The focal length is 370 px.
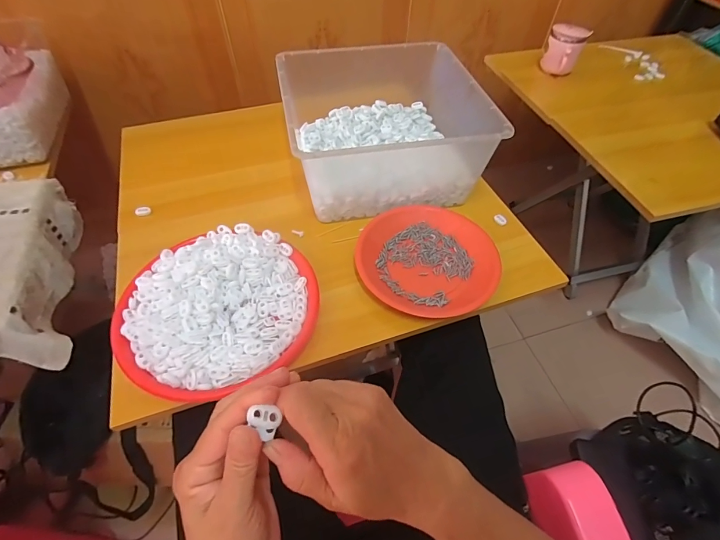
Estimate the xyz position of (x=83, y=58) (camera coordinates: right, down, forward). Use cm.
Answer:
(-55.9, -42.7, 75.8)

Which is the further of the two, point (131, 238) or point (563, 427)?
point (563, 427)

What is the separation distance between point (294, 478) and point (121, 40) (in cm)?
91.6

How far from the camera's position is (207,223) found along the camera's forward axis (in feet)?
1.943

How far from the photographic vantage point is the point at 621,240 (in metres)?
1.074

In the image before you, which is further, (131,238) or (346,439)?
(131,238)

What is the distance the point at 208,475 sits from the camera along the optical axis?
237 millimetres

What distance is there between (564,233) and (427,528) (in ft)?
3.183

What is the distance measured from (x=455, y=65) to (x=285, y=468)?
61.7 cm

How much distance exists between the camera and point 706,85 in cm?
87.7

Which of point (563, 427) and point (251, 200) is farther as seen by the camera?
point (563, 427)

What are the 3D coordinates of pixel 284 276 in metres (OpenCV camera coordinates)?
(-0.101, 0.009, 0.499)

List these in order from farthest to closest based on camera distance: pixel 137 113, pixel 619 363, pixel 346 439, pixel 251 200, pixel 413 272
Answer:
pixel 619 363 > pixel 137 113 > pixel 251 200 > pixel 413 272 > pixel 346 439

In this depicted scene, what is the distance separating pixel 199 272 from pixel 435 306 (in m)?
0.303

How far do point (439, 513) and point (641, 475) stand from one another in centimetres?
48.5

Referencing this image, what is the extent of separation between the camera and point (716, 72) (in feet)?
2.887

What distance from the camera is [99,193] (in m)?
0.913

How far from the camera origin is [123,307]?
0.450 metres

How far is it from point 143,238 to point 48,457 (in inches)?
15.18

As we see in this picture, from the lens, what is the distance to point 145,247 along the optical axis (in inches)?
21.62

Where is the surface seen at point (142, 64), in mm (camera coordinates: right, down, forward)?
(-466, -440, 803)

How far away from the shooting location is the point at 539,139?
39.99 inches

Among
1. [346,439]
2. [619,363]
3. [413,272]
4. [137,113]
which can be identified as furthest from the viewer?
[619,363]
